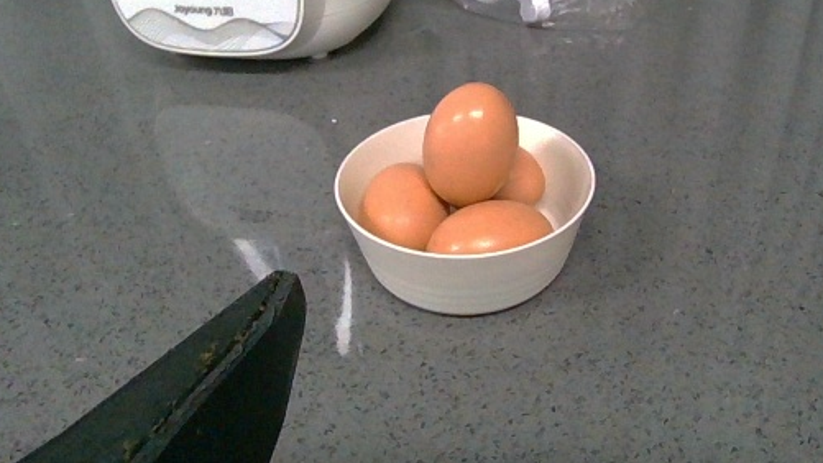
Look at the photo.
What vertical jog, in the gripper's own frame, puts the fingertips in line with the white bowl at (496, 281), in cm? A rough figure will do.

down by 12

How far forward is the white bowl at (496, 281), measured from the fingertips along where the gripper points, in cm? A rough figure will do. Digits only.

13

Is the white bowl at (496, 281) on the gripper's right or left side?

left

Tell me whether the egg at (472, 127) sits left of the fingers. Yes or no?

yes

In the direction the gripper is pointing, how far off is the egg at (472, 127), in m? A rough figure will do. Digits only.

0.17

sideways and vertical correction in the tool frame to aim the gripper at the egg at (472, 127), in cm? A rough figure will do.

left by 2 and down by 7

